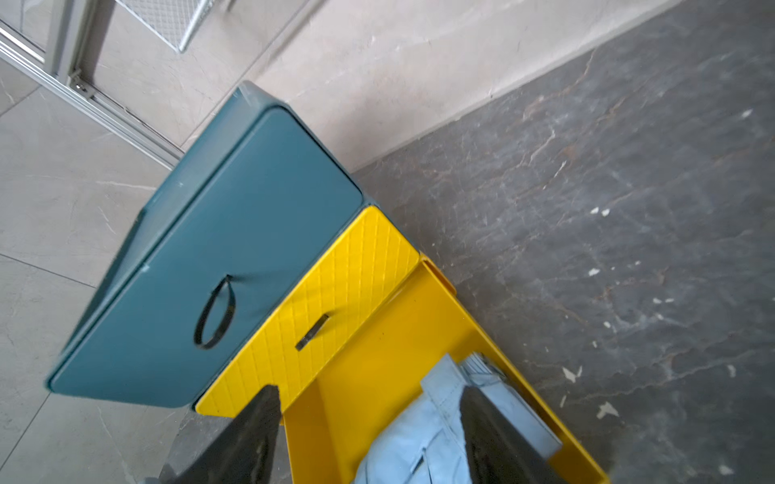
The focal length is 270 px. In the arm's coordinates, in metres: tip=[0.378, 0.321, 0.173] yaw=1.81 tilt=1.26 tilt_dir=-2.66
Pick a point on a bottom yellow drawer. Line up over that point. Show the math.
Bottom yellow drawer: pixel (421, 326)
Going straight down, the gripper lands at: (508, 446)
Error right in the picture ≈ -0.054 m
Error up in the picture ≈ 0.095 m
Picture right, in the arm's axes = (cos(yaw), sin(yaw)) = (cos(1.81), sin(1.81)) = (-0.237, 0.972)
Picture up, in the arm's axes = (-sin(yaw), cos(yaw)) = (-0.972, -0.237)
Move = error right × picture right + error up × picture up = -0.054 × (-0.237, 0.972) + 0.095 × (-0.972, -0.237) = (-0.080, -0.075) m
Goal = tip + move = (0.378, 0.321) + (-0.080, -0.075) = (0.298, 0.246) m
Length of the move = √((-0.080)² + (-0.075)²) = 0.110 m
Lined up before moving (within 0.02 m)? 0.110 ≥ 0.02, so no
